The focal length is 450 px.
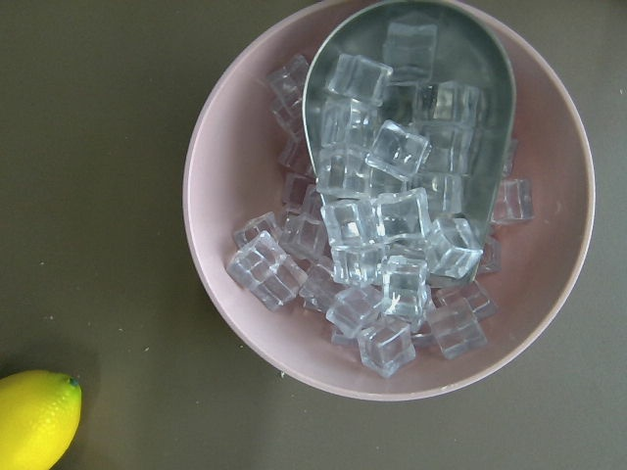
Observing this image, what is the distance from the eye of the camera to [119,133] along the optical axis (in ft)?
1.066

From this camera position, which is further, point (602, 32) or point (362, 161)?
point (602, 32)

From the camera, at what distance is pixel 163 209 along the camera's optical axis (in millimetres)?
325

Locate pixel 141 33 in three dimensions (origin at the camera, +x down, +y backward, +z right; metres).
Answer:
(-0.143, -0.323, -0.124)

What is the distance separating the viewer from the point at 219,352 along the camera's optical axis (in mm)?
325

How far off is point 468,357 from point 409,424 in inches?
4.37

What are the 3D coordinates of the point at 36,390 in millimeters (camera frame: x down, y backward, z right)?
(101, -289, -178)

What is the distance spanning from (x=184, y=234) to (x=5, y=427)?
159mm

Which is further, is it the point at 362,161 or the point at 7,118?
the point at 7,118

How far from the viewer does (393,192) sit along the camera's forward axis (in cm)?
23.0

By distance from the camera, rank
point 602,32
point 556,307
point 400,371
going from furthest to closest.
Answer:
point 602,32 > point 400,371 > point 556,307

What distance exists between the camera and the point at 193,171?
22.6 cm

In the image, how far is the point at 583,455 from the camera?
31.8 cm

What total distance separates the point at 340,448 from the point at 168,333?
0.486ft

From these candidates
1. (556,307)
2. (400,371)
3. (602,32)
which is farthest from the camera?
(602,32)

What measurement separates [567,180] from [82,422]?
13.95 inches

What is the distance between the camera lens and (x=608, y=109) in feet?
1.027

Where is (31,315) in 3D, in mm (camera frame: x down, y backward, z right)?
(60, -329, -206)

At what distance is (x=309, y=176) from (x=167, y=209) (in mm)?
110

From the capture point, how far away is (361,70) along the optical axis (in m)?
0.225

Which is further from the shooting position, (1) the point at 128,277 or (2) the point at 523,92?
(1) the point at 128,277

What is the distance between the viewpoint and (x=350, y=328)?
9.66 inches

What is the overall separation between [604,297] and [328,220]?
8.54 inches
